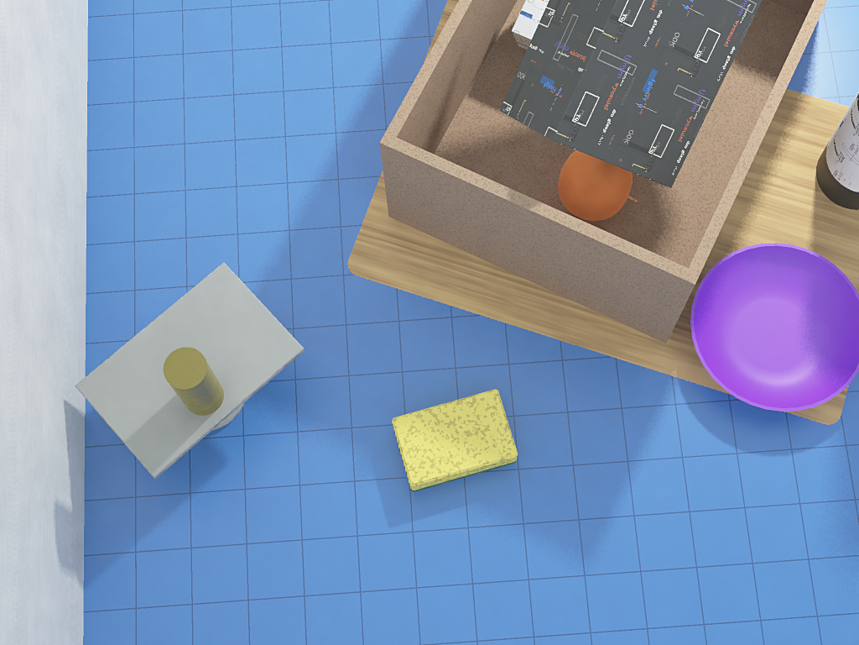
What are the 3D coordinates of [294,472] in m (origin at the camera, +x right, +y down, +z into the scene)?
(-0.126, 0.141, 1.298)

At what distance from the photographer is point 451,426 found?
1279 millimetres

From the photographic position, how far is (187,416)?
1.230m

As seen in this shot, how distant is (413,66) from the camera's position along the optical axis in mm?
1428

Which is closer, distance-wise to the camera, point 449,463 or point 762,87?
point 449,463

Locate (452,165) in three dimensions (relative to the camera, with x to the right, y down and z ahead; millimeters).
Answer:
(20, -137, 1207)

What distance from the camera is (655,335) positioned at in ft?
4.344

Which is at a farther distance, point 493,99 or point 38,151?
point 493,99

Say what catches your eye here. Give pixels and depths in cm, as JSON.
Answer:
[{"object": "bowl", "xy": [778, 327], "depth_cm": 132.9}]

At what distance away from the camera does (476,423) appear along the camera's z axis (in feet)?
4.197

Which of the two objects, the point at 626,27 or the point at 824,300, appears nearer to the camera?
the point at 626,27

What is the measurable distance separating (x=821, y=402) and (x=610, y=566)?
24.7 cm

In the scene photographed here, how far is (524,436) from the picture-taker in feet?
4.282

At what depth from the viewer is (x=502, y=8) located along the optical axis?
1397 millimetres

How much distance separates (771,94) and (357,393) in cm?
46.9

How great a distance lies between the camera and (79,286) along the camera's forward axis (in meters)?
1.333

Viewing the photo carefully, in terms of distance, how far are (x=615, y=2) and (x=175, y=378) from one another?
0.477m

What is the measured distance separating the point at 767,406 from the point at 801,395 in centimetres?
4.1
